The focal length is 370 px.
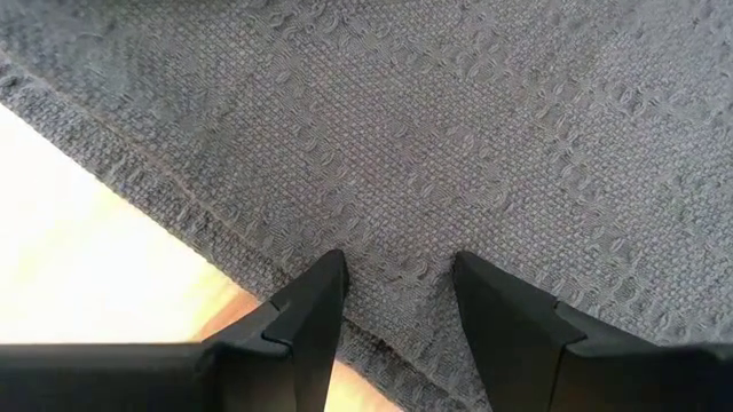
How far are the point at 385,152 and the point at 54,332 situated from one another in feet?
0.344

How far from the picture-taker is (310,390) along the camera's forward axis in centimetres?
6.8

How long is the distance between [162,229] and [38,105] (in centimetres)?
4.8

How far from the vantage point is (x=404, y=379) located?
0.104 meters

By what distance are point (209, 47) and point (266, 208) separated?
52mm

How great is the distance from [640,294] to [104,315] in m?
0.155

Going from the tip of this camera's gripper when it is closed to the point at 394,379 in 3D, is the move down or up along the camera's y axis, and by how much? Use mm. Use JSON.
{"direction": "down", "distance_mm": 28}

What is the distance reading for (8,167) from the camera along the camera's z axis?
10.2 centimetres

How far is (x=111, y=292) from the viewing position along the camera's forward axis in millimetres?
101

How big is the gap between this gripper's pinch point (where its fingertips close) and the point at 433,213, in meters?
0.020

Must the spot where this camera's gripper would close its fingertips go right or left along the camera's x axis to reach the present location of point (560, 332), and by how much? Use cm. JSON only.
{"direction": "right", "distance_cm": 2.2}

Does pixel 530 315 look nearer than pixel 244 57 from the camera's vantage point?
Yes

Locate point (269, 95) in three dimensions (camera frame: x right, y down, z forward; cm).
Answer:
(-3.0, -3.4, 11.0)

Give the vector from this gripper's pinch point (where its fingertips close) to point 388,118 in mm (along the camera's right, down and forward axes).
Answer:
(-4, -47, 4)

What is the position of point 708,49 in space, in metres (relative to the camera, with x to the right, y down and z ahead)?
(0.116, -0.055, 0.125)

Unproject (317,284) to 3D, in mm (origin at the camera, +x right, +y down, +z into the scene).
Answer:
(-11, 16, 82)

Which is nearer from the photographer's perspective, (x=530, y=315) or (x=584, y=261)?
(x=530, y=315)

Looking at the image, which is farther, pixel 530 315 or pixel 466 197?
pixel 466 197

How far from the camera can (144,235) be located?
10.2 centimetres

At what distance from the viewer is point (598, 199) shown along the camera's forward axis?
0.115m

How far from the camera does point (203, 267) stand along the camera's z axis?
0.335 feet

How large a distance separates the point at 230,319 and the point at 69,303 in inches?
1.75

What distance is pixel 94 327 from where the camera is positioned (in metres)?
0.101

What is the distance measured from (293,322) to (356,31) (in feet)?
0.301

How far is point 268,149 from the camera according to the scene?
0.108 meters
